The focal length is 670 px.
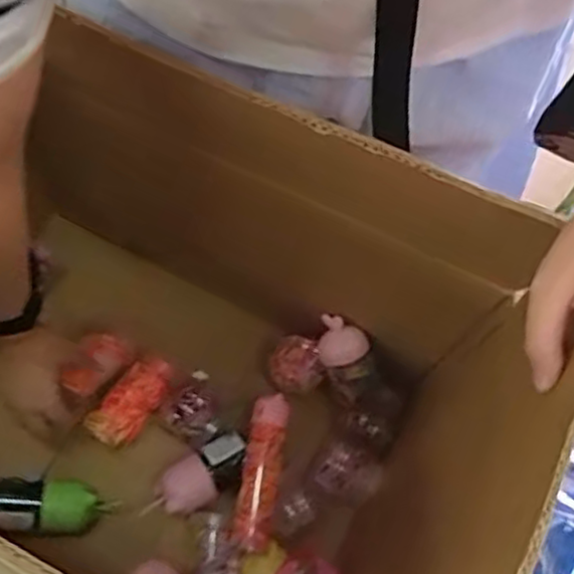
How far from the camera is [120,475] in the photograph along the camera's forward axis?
761 mm

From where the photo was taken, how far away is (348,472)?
0.74 meters

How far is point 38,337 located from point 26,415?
0.08m

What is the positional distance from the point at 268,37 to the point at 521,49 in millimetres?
220

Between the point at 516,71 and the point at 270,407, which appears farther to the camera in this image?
the point at 270,407

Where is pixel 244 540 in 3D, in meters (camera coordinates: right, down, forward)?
(-0.043, 0.246, 0.659)

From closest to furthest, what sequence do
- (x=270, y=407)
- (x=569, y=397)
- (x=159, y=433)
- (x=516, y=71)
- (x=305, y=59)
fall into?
1. (x=569, y=397)
2. (x=305, y=59)
3. (x=516, y=71)
4. (x=270, y=407)
5. (x=159, y=433)

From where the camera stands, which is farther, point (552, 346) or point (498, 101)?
point (498, 101)

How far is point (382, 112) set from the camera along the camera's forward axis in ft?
1.56

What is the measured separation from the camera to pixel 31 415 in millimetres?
627

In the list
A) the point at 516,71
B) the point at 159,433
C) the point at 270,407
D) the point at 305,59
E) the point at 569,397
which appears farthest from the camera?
the point at 159,433

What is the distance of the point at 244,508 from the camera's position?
66.5cm

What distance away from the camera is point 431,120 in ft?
1.94

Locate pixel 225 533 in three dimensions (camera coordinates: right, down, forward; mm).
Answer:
(-63, 246, 674)

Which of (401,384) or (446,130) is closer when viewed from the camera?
(446,130)

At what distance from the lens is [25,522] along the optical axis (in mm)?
665

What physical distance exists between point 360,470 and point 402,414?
0.251 feet

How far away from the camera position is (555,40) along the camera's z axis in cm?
55.4

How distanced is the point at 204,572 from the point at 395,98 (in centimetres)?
49.9

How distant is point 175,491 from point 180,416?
0.08 metres

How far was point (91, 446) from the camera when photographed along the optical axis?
29.81 inches

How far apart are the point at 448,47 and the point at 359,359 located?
0.34 m

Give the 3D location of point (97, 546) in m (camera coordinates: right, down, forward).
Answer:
(-0.199, 0.269, 0.690)
